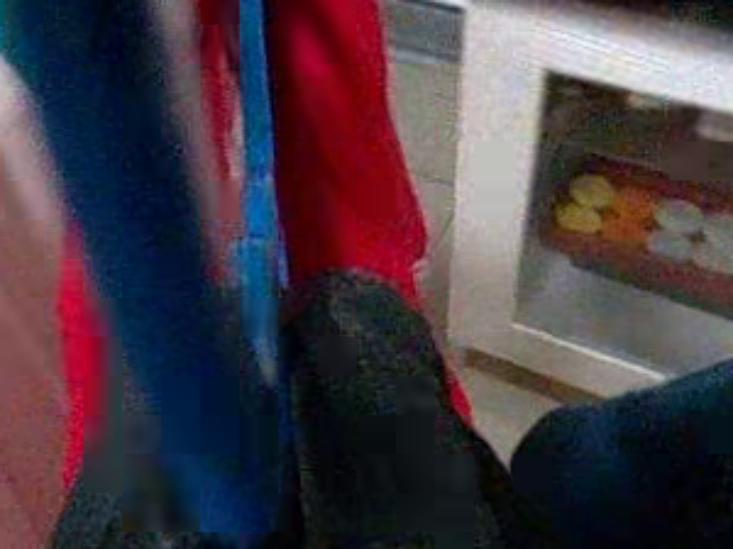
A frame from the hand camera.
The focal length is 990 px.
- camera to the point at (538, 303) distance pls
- 102.0 cm
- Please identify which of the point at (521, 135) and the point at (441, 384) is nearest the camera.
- The point at (441, 384)
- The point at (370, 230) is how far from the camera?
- 11.2 cm
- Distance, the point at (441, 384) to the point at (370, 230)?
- 3.8 cm
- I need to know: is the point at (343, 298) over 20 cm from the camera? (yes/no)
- No
